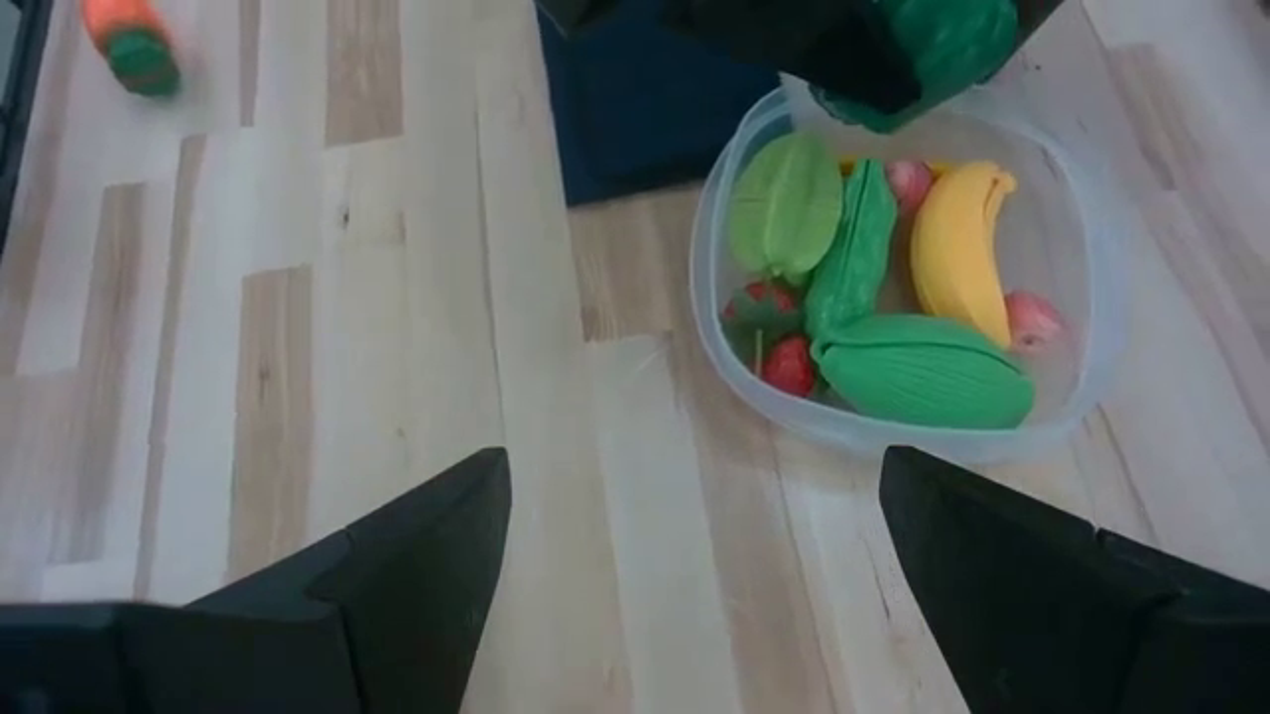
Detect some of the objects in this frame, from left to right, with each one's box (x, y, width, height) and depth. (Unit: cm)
- orange toy carrot: [81, 0, 100, 97]; 36.2 cm
- dark blue cloth: [540, 0, 238, 206]; 35.1 cm
- clear plastic container: [691, 83, 436, 381]; 32.1 cm
- red toy strawberry: [722, 282, 80, 47]; 28.8 cm
- red toy strawberry: [760, 335, 56, 64]; 27.5 cm
- pink toy fruit: [887, 161, 48, 55]; 29.9 cm
- yellow toy banana: [911, 161, 105, 188]; 28.0 cm
- pink toy fruit: [1004, 290, 64, 65]; 27.6 cm

